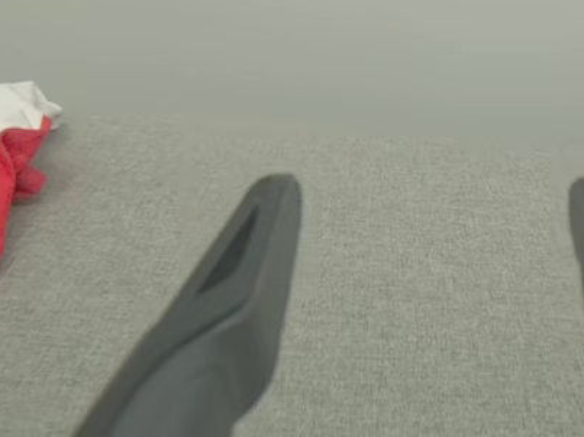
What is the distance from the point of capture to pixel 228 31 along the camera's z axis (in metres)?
0.711

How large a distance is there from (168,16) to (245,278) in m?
0.670

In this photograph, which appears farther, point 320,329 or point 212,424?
point 320,329

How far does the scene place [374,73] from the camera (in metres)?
0.709

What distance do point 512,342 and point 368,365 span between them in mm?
57

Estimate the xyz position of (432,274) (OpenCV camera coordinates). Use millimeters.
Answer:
(61, 25, 308)

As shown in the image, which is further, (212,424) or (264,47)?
(264,47)

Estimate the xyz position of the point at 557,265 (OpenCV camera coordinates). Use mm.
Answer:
(119, 23, 308)

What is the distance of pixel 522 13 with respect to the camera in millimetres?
646

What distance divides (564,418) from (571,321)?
5.2 centimetres

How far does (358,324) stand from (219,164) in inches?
5.84

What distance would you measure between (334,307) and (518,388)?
0.261 ft

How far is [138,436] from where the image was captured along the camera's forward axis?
0.237ft

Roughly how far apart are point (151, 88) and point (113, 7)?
0.088 metres

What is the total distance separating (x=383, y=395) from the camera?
253 millimetres

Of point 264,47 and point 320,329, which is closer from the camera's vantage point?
point 320,329

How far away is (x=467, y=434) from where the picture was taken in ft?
0.778

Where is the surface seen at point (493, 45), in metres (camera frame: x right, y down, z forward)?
(0.196, -0.171, 0.668)

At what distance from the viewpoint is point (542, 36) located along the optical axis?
65.5 centimetres

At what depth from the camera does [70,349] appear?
0.917ft

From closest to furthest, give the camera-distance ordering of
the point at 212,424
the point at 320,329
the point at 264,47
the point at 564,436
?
the point at 212,424 < the point at 564,436 < the point at 320,329 < the point at 264,47

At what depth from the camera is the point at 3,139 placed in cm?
33.6

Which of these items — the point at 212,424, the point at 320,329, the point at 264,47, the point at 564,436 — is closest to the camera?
the point at 212,424
